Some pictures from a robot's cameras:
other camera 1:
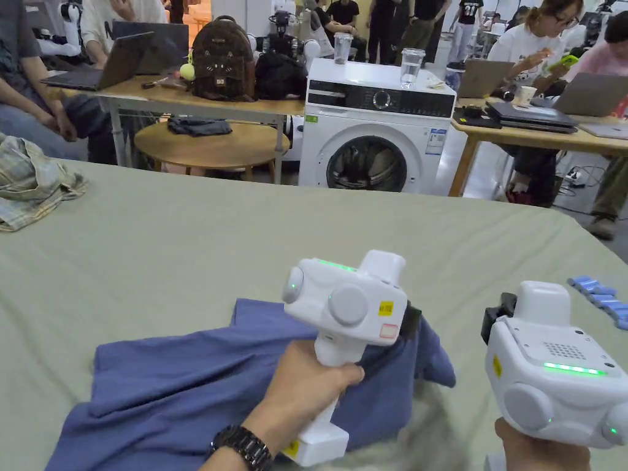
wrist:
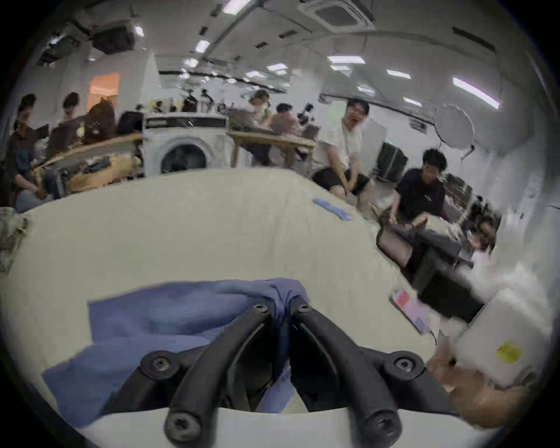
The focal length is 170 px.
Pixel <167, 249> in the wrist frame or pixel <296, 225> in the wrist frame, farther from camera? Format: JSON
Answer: {"answer": "pixel <296, 225> in the wrist frame"}
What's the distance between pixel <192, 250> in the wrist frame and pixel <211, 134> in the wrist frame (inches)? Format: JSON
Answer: {"answer_in": 38.2}
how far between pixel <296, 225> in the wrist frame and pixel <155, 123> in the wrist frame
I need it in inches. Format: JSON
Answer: {"answer_in": 41.2}
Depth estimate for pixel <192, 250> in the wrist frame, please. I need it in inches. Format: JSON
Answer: {"answer_in": 13.5}
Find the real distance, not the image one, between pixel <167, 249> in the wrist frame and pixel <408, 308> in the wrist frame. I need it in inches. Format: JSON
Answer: {"answer_in": 25.0}
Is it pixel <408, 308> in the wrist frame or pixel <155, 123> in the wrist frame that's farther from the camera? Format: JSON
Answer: {"answer": "pixel <155, 123> in the wrist frame"}
